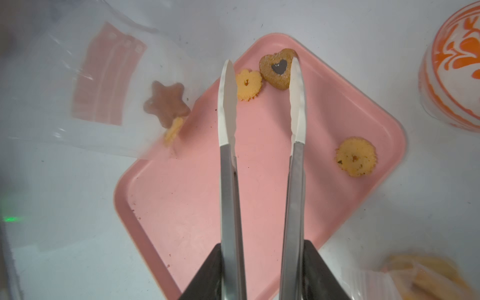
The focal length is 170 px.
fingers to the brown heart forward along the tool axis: 7.4 inches
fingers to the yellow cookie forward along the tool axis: 5.8 inches
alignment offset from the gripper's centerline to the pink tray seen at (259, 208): right: 0.2 inches, down: 2.0 inches
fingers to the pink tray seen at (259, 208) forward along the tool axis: 3.5 inches
